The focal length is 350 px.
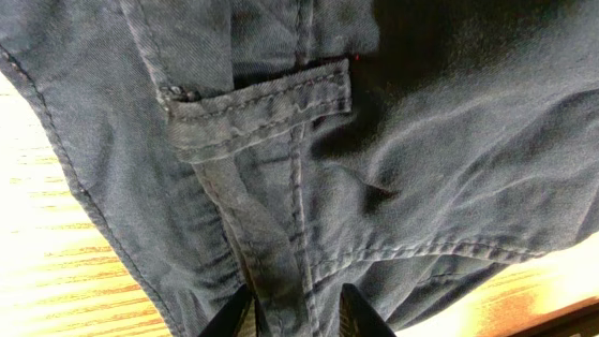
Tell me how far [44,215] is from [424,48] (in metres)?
0.119

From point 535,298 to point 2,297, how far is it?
14.47 inches

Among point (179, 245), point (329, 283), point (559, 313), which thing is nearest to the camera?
point (179, 245)

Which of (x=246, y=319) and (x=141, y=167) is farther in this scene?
(x=141, y=167)

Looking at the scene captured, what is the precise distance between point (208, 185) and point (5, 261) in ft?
0.202

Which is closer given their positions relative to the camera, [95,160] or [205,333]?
[205,333]

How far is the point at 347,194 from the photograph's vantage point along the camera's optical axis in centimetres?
12.6

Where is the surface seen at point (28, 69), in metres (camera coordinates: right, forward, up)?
(-0.060, 0.077, 0.022)

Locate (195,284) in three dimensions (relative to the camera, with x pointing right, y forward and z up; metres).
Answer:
(-0.037, 0.123, -0.042)

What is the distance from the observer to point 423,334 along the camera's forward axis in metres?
0.251

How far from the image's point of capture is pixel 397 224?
145mm

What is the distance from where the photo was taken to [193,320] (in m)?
0.135

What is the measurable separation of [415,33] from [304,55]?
34 mm

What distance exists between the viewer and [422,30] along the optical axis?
0.102m

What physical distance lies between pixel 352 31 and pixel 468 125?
62 millimetres

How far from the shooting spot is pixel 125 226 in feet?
0.348

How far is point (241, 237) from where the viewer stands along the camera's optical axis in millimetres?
113

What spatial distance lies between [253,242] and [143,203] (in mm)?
36

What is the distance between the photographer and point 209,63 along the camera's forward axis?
3.39 inches

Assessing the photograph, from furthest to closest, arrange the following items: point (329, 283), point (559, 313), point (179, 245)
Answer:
point (559, 313) > point (329, 283) > point (179, 245)

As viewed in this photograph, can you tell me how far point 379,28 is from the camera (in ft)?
0.330

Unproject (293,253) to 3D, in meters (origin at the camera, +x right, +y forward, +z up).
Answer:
(-0.002, 0.126, -0.031)
